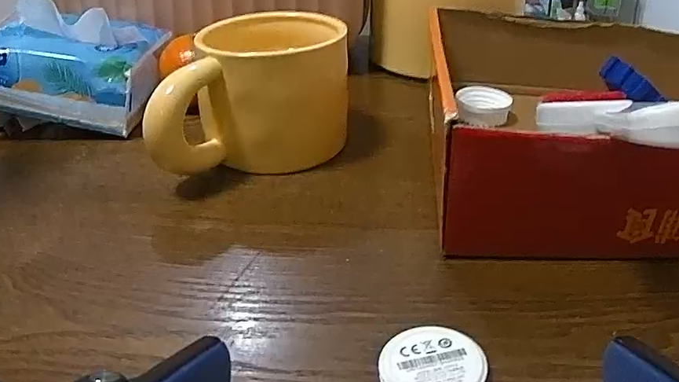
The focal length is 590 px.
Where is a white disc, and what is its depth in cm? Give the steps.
Location: (433, 371)
Endpoints: (378, 372), (488, 372)
Apparent size = 488 − 378 = 110 px
True size ≈ 4.1 cm
Distance = focal length × true size ÷ apparent size = 590 × 4.1 ÷ 110 = 22.0 cm
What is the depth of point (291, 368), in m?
0.220
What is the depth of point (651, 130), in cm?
19.1
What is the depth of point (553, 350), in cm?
23.5
